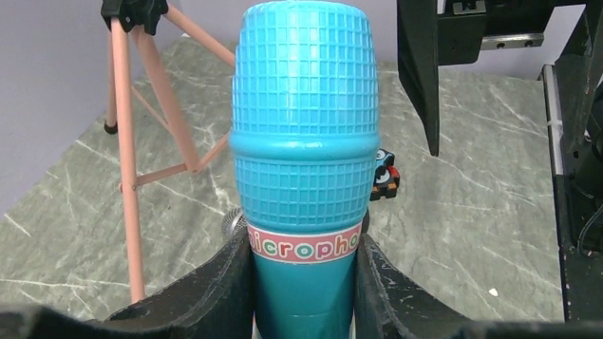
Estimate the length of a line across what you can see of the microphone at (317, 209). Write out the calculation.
Physical span ≈ 3.5 cm
Edges: (243, 209), (366, 209)
Span in pixels = 366 − 243 = 123 px
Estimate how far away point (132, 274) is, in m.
0.41
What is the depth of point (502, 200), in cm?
53.4
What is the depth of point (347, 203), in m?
0.11
